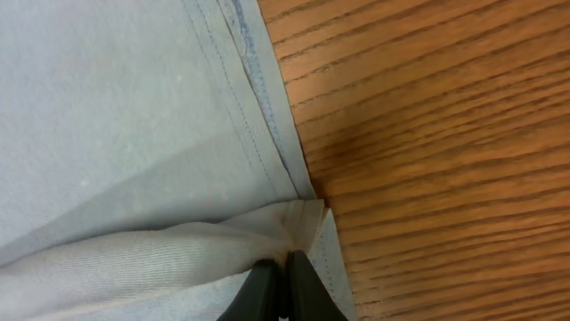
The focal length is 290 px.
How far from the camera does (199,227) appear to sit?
5.75 inches

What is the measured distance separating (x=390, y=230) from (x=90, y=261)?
15.6 centimetres

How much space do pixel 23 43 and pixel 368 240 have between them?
20.1cm

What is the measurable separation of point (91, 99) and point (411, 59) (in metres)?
0.159

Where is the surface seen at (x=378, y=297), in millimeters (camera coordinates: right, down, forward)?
(49, 70, 147)

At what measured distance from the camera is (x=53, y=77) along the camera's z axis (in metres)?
0.147

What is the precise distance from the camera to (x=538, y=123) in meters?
0.131

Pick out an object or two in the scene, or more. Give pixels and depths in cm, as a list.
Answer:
- blue T-shirt (116, 116): 14.7 cm
- table (446, 134): 13.5 cm

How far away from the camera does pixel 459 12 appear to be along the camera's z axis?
129 millimetres

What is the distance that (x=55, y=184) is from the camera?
0.154 m

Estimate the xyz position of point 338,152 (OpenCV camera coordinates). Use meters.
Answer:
(0.027, -0.003, 0.140)

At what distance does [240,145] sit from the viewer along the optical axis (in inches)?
5.64

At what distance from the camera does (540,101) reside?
13.0 centimetres

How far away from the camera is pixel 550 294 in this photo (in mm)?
140

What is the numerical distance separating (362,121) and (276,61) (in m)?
0.050
